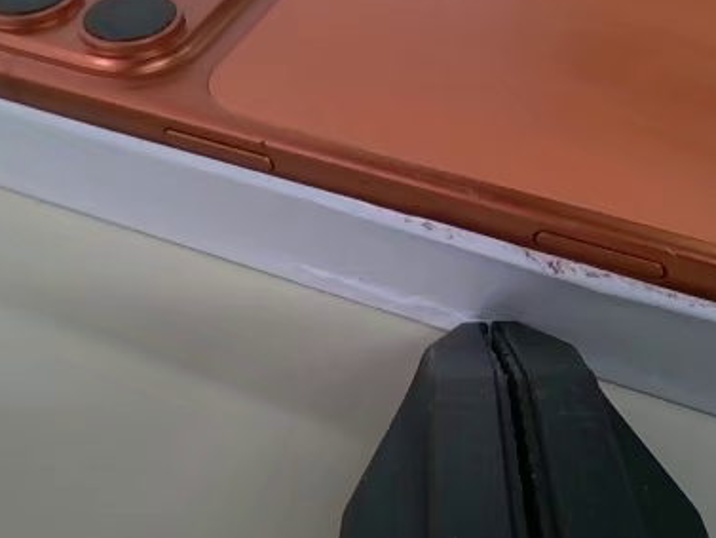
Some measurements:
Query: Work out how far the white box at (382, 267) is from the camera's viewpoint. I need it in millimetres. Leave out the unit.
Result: 101
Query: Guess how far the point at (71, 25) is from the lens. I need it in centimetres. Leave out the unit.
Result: 12
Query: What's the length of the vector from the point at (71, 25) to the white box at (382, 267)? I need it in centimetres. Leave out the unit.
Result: 6
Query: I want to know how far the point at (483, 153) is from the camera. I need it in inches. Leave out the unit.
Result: 4
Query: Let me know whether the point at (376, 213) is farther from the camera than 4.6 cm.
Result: Yes.
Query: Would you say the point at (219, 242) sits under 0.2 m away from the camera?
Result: Yes.
